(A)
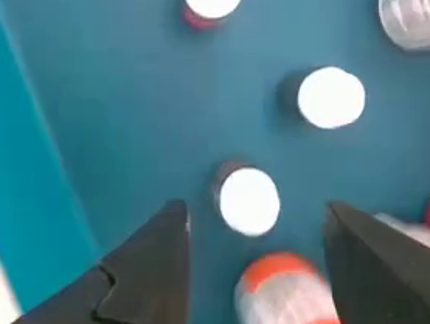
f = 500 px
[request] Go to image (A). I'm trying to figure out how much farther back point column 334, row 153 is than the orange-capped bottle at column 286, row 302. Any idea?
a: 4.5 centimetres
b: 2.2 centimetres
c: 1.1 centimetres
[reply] a: 4.5 centimetres
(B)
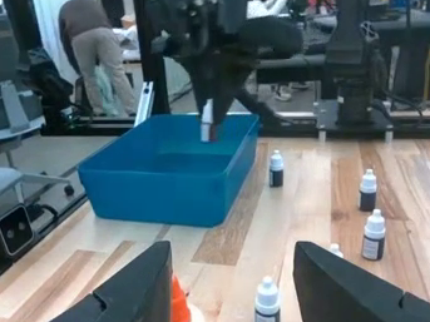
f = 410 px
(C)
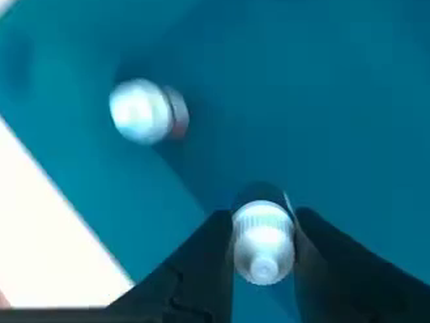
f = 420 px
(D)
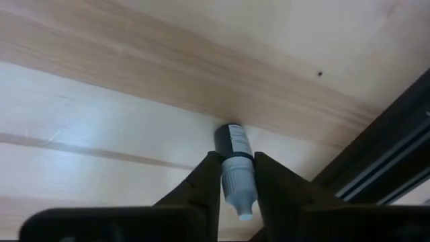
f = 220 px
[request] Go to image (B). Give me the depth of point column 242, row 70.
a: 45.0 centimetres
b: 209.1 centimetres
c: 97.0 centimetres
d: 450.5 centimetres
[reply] a: 45.0 centimetres
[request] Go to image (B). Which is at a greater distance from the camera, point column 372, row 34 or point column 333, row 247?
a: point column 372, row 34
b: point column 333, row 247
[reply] a: point column 372, row 34
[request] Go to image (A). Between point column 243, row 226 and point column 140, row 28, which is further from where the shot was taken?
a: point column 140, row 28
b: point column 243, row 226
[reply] a: point column 140, row 28
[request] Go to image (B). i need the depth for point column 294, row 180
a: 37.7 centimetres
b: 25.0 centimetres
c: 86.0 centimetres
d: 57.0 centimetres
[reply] d: 57.0 centimetres
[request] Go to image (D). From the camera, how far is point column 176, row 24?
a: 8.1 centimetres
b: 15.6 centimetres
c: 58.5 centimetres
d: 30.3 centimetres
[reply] a: 8.1 centimetres
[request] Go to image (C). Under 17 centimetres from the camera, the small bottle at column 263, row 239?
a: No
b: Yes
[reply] b: Yes
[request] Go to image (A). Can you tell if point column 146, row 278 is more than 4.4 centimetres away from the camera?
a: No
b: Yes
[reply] b: Yes
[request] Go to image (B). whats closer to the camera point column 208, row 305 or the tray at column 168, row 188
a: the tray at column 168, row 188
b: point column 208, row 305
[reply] b: point column 208, row 305
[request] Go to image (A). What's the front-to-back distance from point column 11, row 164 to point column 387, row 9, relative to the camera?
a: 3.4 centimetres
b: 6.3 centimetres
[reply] a: 3.4 centimetres
